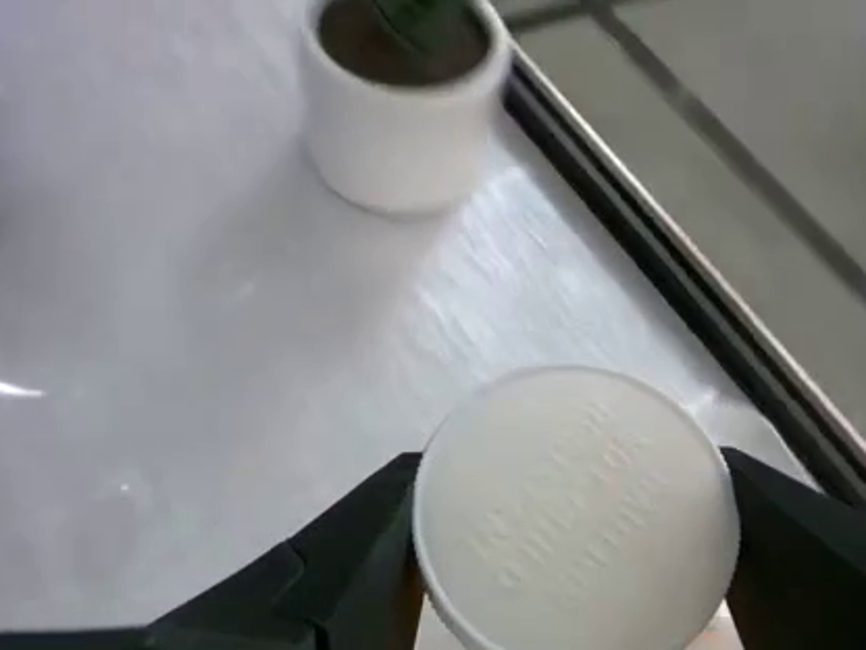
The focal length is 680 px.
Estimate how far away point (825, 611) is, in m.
0.07
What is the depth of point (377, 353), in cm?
30.4
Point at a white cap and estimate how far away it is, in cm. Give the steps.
Location: (573, 492)
Edges: (415, 526), (737, 526)
Span in pixels = 737 - 415 = 322 px
True span ≈ 4.3 cm
Distance = focal length * true span / span in pixels = 680 * 4.3 / 322 = 9.1 cm
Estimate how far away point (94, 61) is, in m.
0.34
